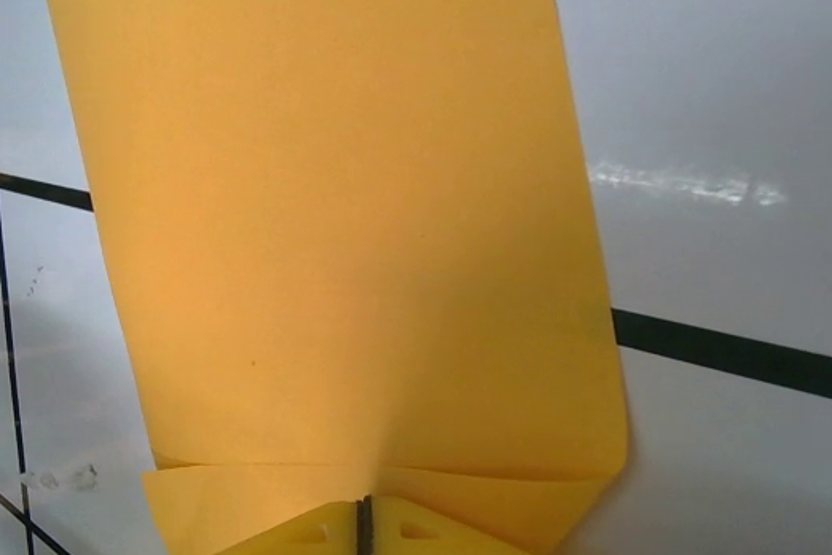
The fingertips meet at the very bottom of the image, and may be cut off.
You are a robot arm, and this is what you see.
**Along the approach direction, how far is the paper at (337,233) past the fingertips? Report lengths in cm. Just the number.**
1.7

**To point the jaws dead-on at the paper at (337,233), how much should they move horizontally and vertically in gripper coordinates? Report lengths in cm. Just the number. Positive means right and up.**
(-0.4, 4.1)

